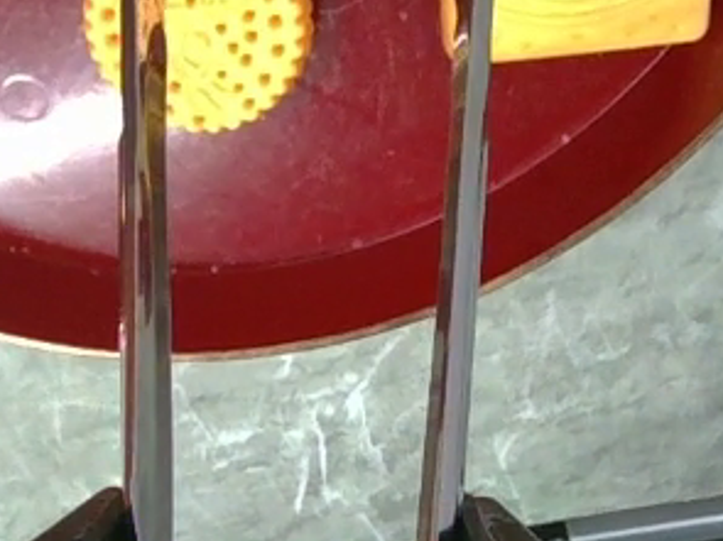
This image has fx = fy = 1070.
> Taking 50 centimetres as the threshold, is pixel 312,412 beyond it from the camera? Answer yes or no.
no
> Quick one: depth of pixel 609,339?
29.5 centimetres
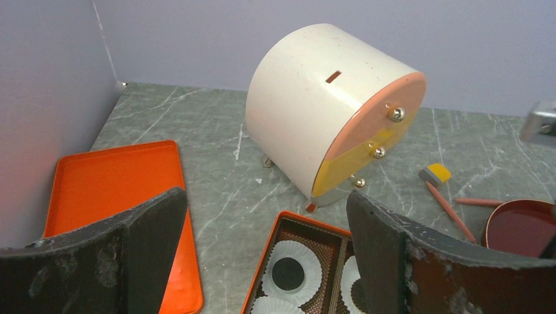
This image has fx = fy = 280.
> Taking 18 centimetres as the threshold, is pixel 297,124 beyond it from the camera? Answer yes or no.
yes
> Quick one: depth of pixel 178,145?
56.5 centimetres
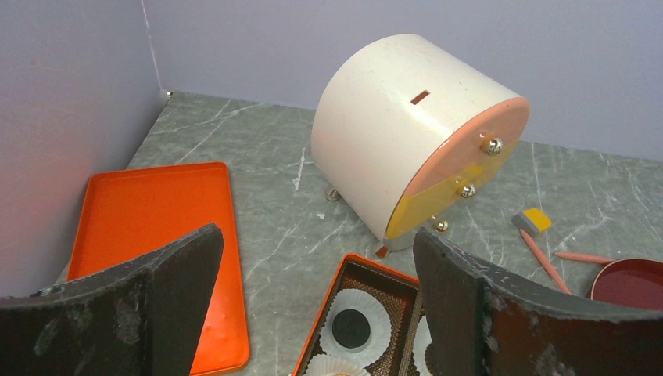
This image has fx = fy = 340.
> Taking 70 centimetres as the threshold, is pixel 370,143 beyond it from the camera? Answer yes or no.
no
> Quick one: depth of pixel 540,199?
63.0 centimetres
